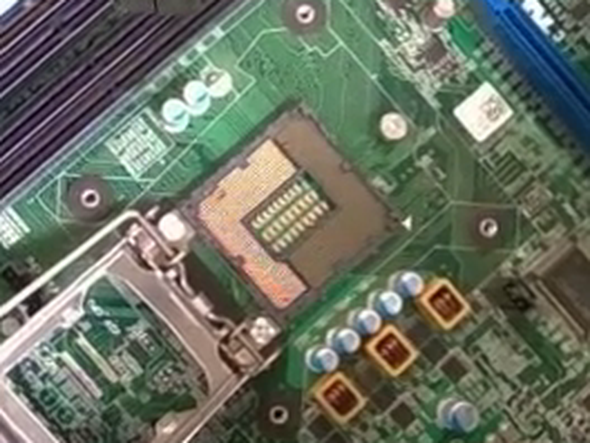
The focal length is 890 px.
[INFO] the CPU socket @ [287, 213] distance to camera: 23.4 cm
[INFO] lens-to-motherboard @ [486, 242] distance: 24.2 cm
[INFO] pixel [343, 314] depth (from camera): 23.5 cm
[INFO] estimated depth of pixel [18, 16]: 21.5 cm
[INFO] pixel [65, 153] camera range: 22.4 cm
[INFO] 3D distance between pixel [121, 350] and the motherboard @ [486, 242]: 10.1 cm
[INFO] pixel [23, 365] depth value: 22.2 cm
